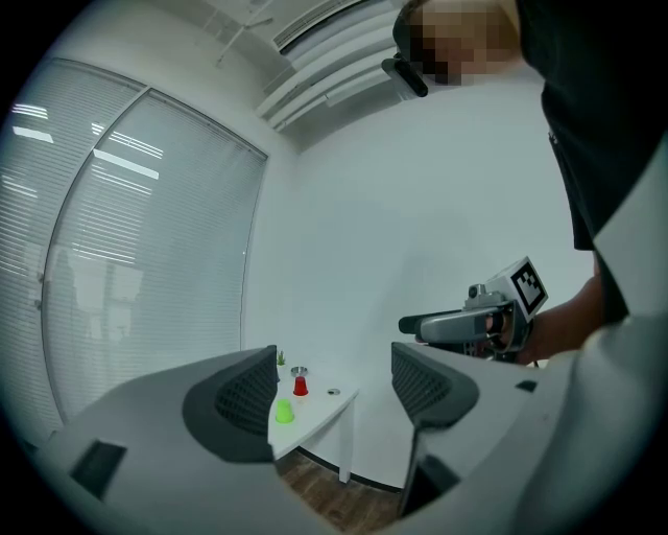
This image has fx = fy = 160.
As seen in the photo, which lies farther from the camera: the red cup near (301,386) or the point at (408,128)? the point at (408,128)
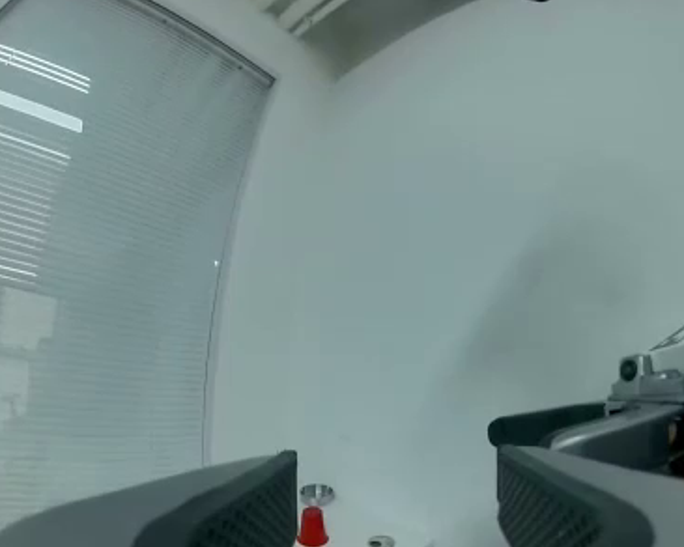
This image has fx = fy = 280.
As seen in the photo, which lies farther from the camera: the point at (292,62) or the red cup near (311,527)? the point at (292,62)
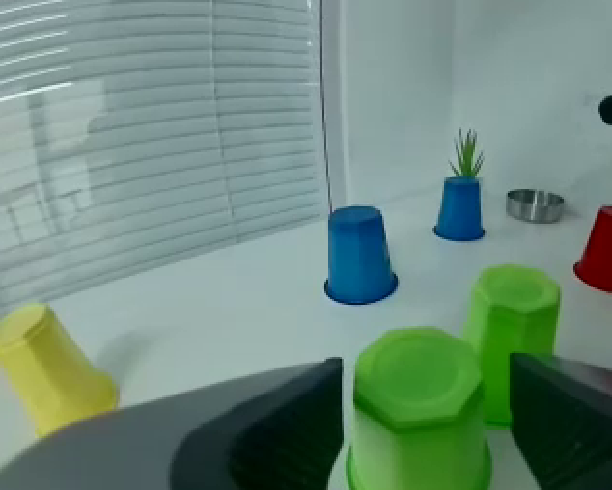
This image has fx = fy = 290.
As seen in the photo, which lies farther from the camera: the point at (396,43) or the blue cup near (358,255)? the point at (396,43)
